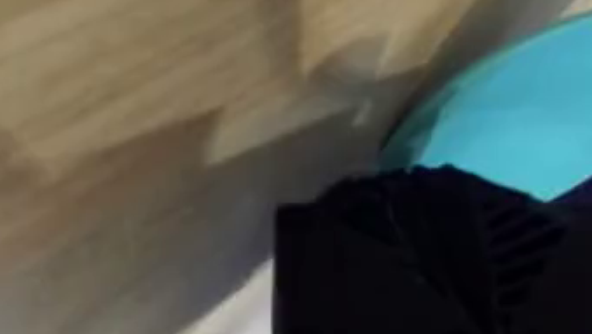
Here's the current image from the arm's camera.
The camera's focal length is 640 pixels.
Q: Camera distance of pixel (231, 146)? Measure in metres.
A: about 0.119 m
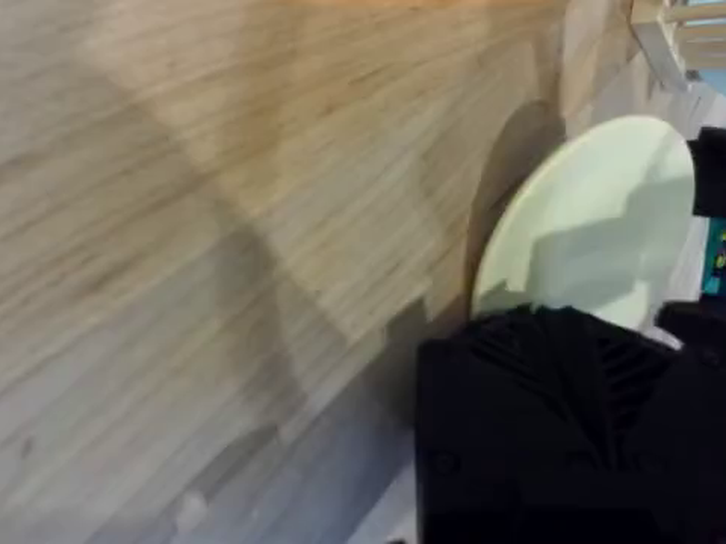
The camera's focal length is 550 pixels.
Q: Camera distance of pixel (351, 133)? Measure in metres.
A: about 0.128 m
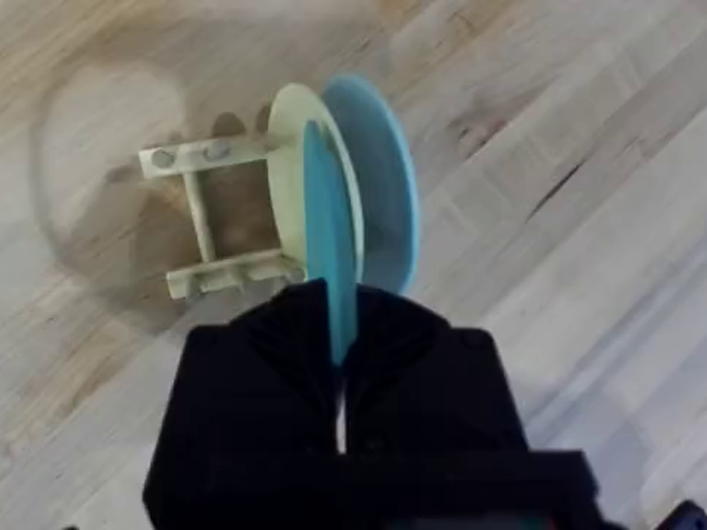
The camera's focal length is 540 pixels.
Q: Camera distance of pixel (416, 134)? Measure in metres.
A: about 0.341 m
